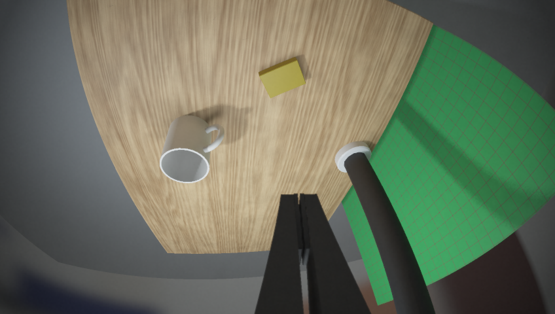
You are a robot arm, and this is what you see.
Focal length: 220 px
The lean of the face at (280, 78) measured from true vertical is 90°.
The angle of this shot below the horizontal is 43°.
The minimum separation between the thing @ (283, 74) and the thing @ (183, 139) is 91 millimetres.
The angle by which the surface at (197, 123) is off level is 90°.
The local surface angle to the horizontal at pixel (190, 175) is 90°.
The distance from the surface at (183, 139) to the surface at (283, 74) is 183 millimetres.
